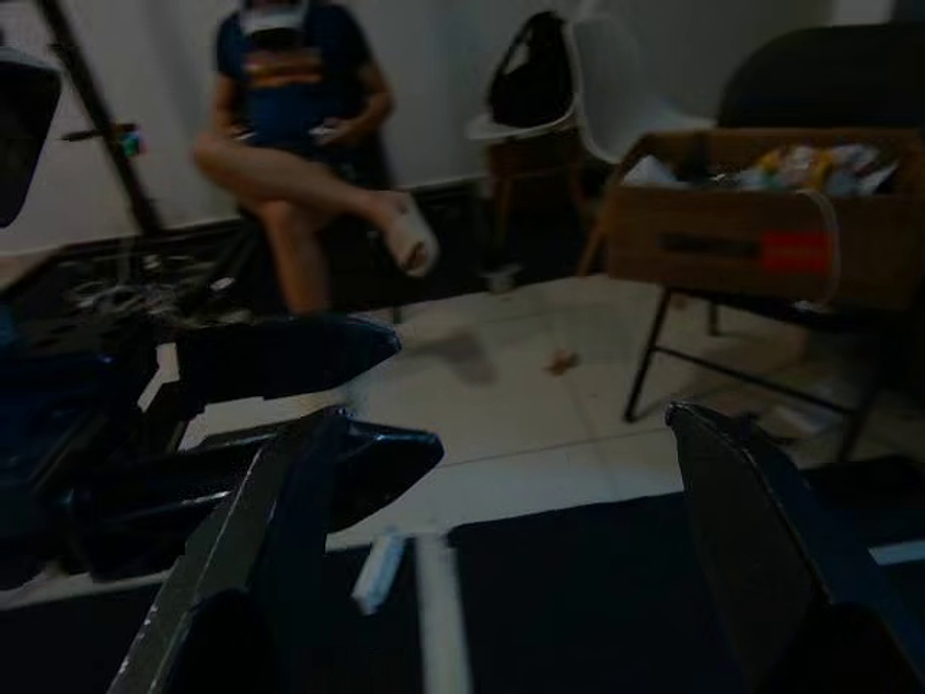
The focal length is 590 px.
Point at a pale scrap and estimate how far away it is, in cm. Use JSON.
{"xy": [379, 571], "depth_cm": 100.4}
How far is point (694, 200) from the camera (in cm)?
87.7
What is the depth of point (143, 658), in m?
0.060
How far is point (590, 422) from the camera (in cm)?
126.8
